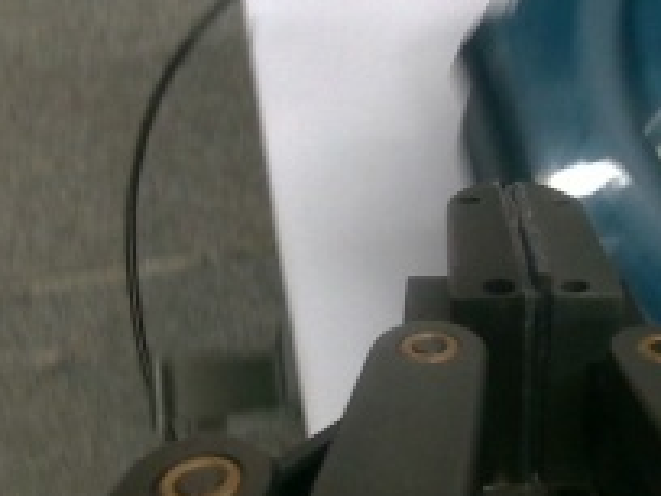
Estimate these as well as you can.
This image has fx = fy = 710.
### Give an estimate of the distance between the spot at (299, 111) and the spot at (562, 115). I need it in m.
0.086

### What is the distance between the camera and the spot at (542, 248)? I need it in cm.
9.0

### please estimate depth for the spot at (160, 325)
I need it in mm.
933

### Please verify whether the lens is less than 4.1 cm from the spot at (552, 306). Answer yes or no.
no

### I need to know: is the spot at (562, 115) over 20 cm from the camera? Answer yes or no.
no

